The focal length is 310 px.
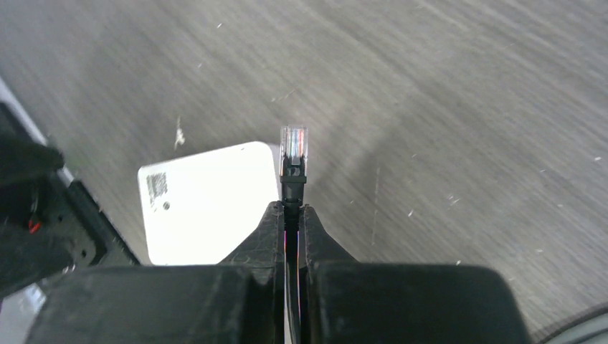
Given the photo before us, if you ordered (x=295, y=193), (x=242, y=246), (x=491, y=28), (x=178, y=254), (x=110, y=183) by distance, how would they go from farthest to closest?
(x=110, y=183) → (x=178, y=254) → (x=491, y=28) → (x=295, y=193) → (x=242, y=246)

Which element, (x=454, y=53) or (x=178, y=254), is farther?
(x=178, y=254)

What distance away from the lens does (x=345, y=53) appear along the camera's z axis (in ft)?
0.592

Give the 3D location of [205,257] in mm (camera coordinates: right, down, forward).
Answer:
(-59, 51, 191)

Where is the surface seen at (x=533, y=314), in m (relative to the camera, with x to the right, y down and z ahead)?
(0.114, 0.068, 0.150)

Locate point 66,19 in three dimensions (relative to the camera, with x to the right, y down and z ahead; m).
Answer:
(-0.205, -0.137, 0.268)

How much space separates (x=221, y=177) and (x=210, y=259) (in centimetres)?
5.1

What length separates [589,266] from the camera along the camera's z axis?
142 mm

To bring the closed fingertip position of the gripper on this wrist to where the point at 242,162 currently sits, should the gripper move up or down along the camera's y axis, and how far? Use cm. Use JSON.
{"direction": "up", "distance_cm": 2.6}

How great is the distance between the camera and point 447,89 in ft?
0.529

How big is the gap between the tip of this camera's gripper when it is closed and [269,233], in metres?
0.047

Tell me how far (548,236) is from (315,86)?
144mm

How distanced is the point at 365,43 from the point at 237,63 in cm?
8.5

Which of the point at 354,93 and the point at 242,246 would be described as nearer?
the point at 242,246

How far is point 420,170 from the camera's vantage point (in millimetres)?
167

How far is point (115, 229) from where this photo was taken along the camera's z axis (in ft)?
0.837

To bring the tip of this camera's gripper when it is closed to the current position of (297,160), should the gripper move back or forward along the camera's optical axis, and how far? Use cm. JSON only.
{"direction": "back", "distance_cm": 1.9}

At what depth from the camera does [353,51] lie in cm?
17.9

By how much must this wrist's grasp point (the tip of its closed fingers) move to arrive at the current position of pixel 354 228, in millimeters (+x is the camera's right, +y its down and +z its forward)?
(35, 13, 32)

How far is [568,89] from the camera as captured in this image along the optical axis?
143 mm

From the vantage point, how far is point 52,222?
266 millimetres

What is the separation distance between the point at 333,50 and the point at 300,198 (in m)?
0.099

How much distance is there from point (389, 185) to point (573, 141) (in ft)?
0.282

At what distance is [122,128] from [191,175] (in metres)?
0.098

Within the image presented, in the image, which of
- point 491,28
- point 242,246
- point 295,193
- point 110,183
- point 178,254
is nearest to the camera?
point 242,246

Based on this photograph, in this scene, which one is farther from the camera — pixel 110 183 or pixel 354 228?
pixel 110 183

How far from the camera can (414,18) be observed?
0.545ft
